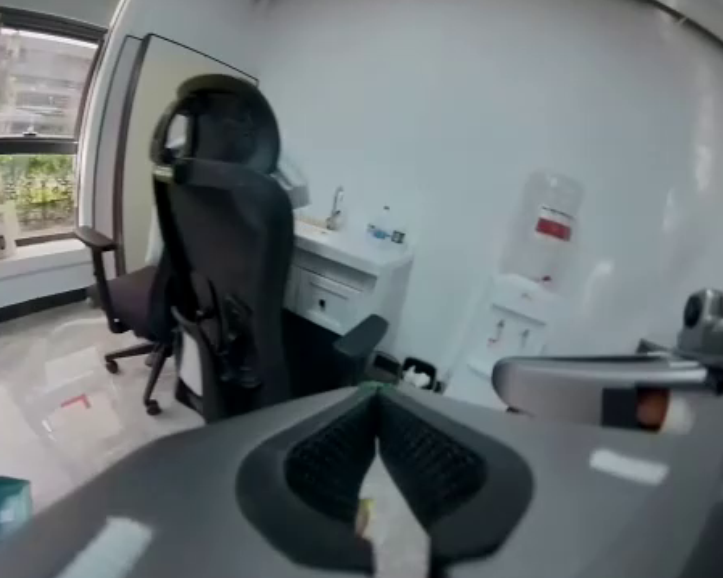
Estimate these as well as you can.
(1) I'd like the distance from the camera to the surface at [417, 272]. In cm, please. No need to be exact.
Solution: 123
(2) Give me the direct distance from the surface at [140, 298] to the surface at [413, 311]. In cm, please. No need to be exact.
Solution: 122
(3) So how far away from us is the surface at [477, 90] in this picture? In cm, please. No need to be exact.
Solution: 85
